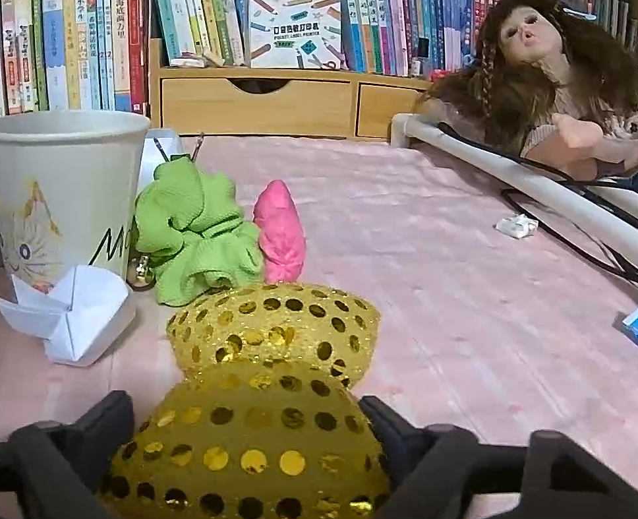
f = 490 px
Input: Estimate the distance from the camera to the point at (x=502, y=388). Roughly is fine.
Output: 7 inches
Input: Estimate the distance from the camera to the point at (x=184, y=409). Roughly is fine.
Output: 4 inches
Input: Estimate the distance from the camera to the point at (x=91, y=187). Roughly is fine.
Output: 7 inches
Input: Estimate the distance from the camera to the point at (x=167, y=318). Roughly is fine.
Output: 8 inches
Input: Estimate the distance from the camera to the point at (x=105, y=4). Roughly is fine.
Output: 20 inches
